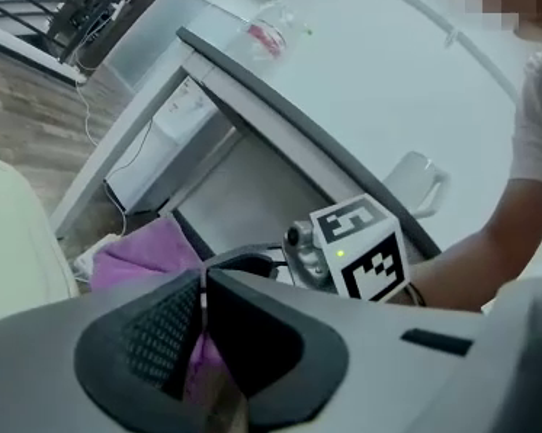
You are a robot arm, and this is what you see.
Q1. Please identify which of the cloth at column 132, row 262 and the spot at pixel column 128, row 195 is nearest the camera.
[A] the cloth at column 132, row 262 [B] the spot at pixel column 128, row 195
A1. A

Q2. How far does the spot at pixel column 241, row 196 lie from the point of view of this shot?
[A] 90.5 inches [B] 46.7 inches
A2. B

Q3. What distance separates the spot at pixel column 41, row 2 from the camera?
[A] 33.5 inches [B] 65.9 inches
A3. A

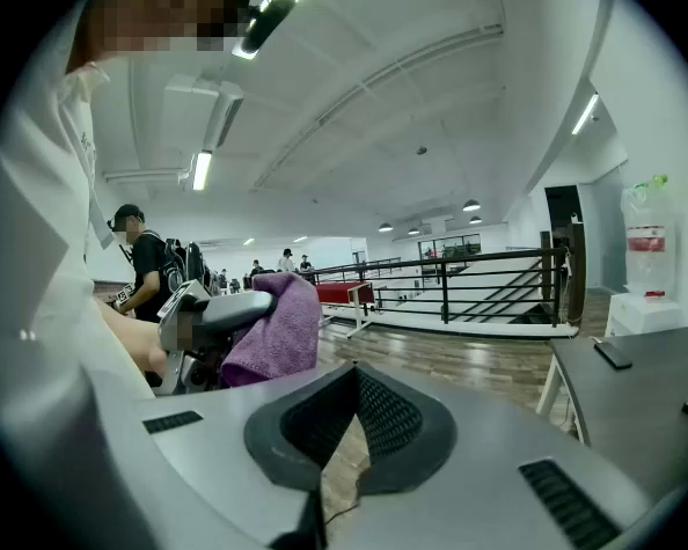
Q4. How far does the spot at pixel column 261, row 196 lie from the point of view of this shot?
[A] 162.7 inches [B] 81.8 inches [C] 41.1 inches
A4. A

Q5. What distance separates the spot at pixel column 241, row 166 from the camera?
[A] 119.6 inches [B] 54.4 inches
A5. A

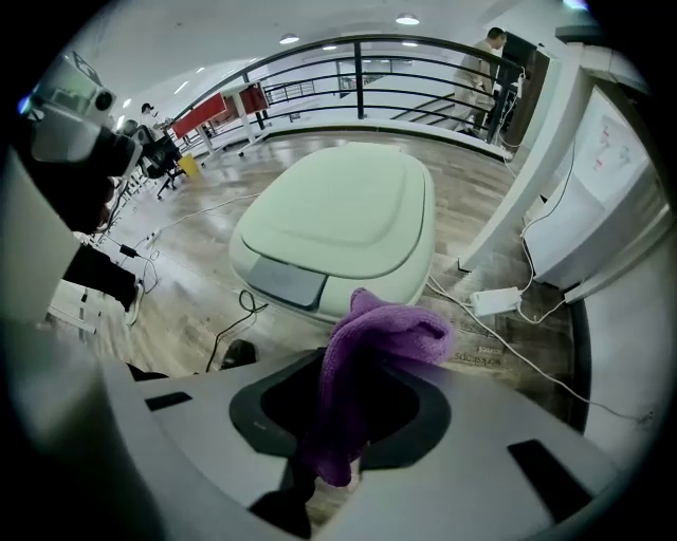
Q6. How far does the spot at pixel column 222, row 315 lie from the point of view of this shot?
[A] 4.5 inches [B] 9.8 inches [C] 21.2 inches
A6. C

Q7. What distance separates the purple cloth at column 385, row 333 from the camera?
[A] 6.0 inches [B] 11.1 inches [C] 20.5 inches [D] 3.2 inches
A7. D

